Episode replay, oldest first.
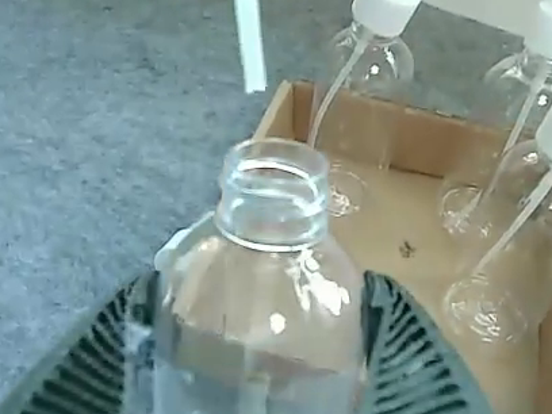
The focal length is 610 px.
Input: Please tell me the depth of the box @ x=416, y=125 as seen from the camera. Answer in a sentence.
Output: The depth is 316 mm.
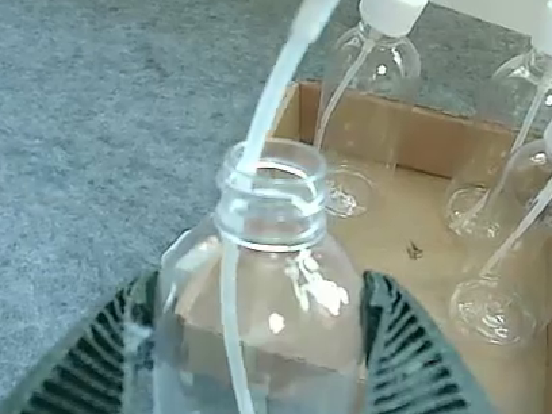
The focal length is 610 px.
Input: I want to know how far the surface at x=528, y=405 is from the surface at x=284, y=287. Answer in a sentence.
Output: It comes to 185 mm.
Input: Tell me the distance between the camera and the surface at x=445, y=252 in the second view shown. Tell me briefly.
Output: Looks like 298 mm.
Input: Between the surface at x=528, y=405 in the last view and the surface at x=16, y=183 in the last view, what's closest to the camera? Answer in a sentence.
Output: The surface at x=528, y=405 in the last view is nearer the lens.
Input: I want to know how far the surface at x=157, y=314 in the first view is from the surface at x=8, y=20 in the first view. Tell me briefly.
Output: roughly 367 mm
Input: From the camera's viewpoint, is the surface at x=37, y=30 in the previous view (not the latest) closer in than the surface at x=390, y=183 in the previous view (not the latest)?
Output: No
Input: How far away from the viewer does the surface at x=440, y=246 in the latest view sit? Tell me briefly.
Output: Roughly 301 mm from the viewpoint.
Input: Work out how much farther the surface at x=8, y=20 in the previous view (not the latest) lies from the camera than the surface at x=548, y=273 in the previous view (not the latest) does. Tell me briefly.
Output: About 176 mm.
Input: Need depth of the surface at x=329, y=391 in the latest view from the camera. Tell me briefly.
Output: Looks like 119 mm.
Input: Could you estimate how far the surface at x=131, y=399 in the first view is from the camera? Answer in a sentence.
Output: Its depth is about 95 mm.
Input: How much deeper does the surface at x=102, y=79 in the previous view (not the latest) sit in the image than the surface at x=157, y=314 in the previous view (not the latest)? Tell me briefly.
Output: By about 262 mm.
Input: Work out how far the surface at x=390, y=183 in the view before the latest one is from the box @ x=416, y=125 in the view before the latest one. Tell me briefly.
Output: Close to 35 mm.
